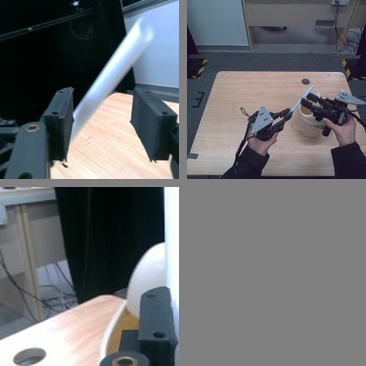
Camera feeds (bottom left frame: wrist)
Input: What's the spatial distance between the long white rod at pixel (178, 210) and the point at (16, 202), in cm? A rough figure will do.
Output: around 154 centimetres
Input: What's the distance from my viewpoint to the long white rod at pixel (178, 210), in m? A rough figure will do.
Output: around 0.13 metres
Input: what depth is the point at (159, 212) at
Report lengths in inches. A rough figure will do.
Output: around 49 inches
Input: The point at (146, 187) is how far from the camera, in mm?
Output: around 1225 millimetres
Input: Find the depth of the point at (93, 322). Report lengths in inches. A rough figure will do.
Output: around 24 inches
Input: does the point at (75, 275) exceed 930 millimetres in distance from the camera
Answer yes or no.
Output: yes
